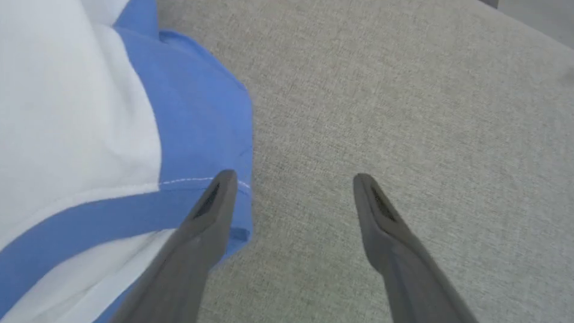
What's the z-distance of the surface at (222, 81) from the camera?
The depth is 14.7 cm.
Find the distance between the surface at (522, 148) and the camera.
Depth: 17.8 cm.
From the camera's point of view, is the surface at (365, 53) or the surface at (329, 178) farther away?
The surface at (365, 53) is farther.
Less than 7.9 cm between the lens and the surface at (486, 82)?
nope
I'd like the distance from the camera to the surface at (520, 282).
It's 15.5 cm away.
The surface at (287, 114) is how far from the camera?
Depth: 15.7 cm.
